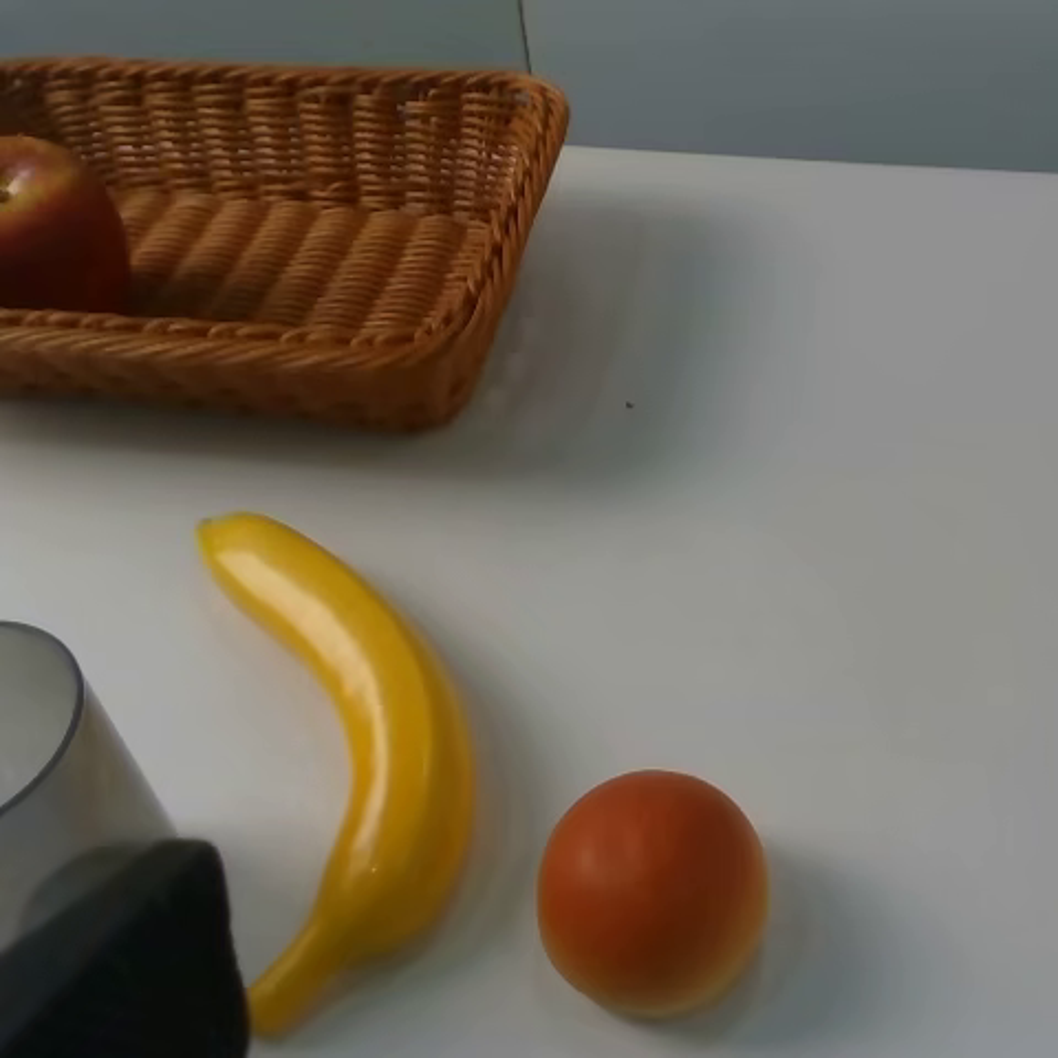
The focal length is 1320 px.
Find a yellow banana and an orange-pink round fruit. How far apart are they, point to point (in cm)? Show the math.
Yellow banana: at (373, 748), depth ≈ 39.0 cm
Orange-pink round fruit: at (651, 889), depth ≈ 33.3 cm
Difference across the image ≈ 8.7 cm
Depth difference = 39.0 - 33.3 = 5.7 cm
Total distance = √(difference across the image² + depth difference²) = √(8.7² + 5.7²) = 10.4 cm
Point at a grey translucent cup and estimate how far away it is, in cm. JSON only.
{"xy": [58, 763], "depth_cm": 32.0}
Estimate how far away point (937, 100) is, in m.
0.730
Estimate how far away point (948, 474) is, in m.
0.508
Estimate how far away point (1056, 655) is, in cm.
44.7
